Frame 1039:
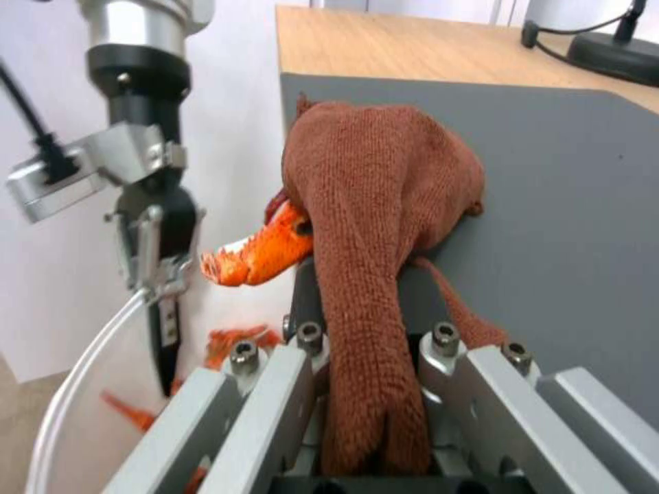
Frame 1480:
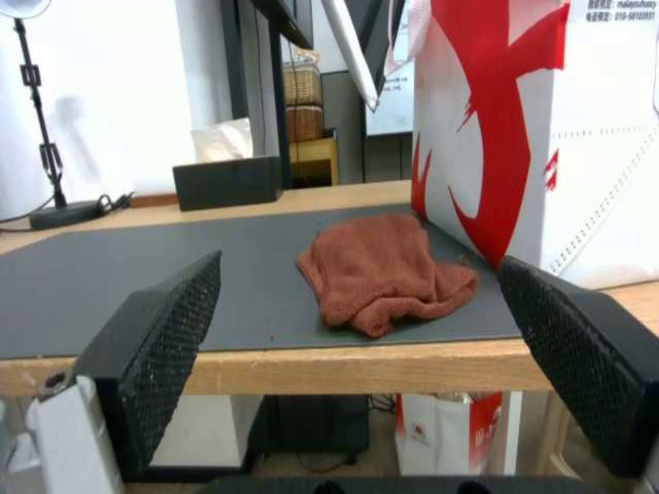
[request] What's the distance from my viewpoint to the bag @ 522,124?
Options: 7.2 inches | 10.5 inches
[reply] 10.5 inches
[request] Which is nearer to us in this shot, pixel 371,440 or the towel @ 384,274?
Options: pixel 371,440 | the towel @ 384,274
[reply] the towel @ 384,274
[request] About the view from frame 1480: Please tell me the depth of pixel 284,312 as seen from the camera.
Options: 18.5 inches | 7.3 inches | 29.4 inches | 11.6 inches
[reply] 11.6 inches
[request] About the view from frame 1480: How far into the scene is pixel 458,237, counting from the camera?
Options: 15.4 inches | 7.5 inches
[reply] 15.4 inches
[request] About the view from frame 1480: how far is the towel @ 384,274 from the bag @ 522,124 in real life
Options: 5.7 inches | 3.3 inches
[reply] 5.7 inches
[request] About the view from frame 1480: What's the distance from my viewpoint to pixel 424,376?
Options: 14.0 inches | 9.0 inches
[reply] 9.0 inches
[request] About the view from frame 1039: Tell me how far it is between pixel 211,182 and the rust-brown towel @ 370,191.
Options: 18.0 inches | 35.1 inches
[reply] 35.1 inches
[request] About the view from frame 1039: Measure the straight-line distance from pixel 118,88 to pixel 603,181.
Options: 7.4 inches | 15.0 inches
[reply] 15.0 inches
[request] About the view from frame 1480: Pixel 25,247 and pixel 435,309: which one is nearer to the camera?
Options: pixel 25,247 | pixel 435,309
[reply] pixel 435,309
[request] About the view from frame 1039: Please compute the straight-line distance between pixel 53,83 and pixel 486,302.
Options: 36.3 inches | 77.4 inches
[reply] 36.3 inches
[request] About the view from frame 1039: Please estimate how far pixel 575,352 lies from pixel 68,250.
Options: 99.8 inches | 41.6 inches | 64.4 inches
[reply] 41.6 inches
